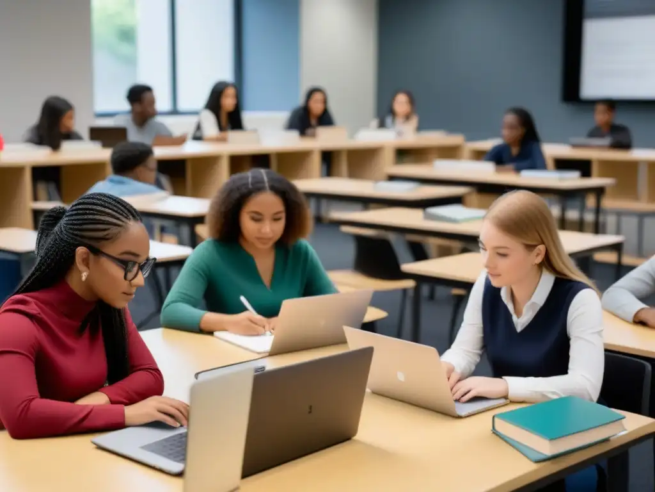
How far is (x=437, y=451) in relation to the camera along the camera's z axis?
66.3 inches

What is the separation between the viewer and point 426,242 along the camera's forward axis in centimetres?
597

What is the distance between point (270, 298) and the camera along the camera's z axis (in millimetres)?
2814

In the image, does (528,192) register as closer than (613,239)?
Yes

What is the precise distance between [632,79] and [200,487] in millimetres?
9538

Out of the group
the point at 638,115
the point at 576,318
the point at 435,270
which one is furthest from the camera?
the point at 638,115

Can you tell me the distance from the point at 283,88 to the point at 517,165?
15.9 feet

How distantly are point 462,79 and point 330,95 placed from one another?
1.68m

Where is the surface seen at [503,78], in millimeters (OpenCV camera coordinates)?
(2137, -2036, 11047)

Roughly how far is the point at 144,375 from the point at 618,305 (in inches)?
60.7

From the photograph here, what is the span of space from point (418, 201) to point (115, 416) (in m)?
4.15

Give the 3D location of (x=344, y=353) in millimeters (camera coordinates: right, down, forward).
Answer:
(30, 190, 1609)

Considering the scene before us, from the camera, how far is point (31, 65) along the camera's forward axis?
8016 millimetres

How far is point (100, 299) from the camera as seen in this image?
6.14ft

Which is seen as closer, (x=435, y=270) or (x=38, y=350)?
(x=38, y=350)

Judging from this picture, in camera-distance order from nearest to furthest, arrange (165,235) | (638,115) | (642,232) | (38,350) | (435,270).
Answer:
(38,350) → (435,270) → (165,235) → (642,232) → (638,115)

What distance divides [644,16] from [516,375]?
856 cm

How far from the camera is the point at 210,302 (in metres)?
2.88

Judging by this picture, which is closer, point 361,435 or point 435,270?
point 361,435

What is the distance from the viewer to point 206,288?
2824 mm

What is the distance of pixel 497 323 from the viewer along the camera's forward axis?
2.27 metres

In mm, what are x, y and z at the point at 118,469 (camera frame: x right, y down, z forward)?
(-357, 382, 1552)

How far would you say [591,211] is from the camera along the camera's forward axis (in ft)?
26.1
